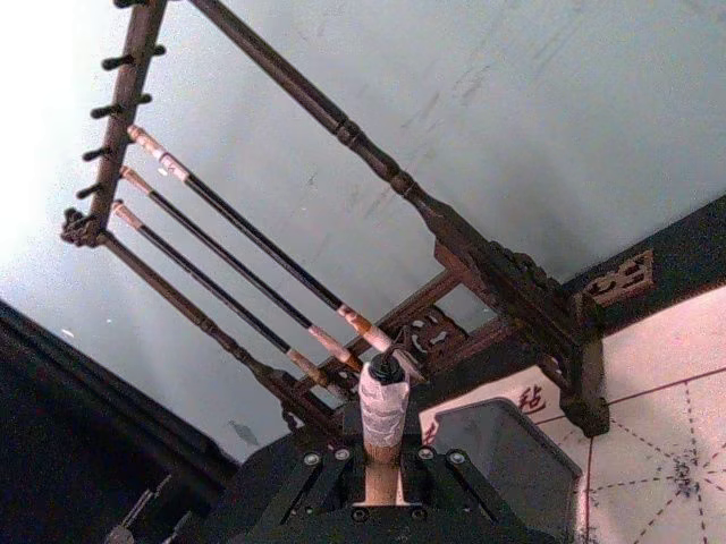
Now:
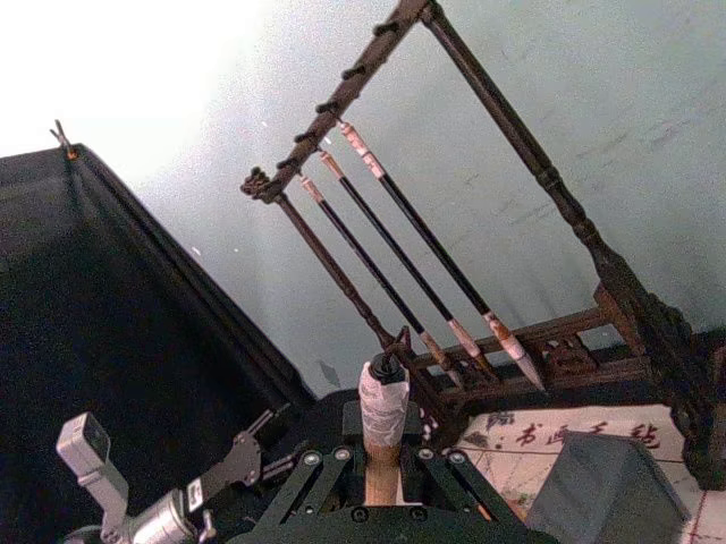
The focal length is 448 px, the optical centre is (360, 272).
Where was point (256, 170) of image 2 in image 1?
[71, 211]
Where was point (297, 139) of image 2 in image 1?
[87, 158]
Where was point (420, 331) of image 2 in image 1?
[286, 350]
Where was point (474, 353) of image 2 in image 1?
[344, 357]
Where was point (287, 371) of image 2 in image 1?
[199, 442]
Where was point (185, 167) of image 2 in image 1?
[27, 239]
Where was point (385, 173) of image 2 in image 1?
[190, 174]
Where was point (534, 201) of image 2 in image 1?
[377, 186]
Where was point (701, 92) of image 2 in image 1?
[488, 35]
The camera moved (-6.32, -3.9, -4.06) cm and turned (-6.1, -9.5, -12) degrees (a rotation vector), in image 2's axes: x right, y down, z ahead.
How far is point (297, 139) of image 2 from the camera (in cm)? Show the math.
In image 1: (87, 158)
Lens distortion: small
With the camera's turn undone = (87, 158) rotated by (6.1, 9.5, 12) degrees = (204, 72)
Shift in x = 204 - 297 = -93 px
Pixels from centre = 204 - 360 = -156 px
Depth = (focal length * move right - pixels from centre * move ahead) / shift = (448 * (-6.32) - (-156) * (-4.06)) / (-93) = (-2831.36 - 633.36) / (-93) = -3464.72 / (-93) = 37.3 cm
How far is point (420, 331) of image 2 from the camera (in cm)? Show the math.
In image 1: (286, 350)
Lens distortion: small
With the camera's turn undone = (286, 350) rotated by (6.1, 9.5, 12) degrees = (352, 292)
Shift in x = 352 - 420 = -68 px
Pixels from centre = 352 - 360 = -8 px
Depth = (focal length * move right - pixels from centre * move ahead) / shift = (448 * (-6.32) - (-8) * (-4.06)) / (-68) = (-2831.36 - 32.48) / (-68) = -2863.84 / (-68) = 42.1 cm
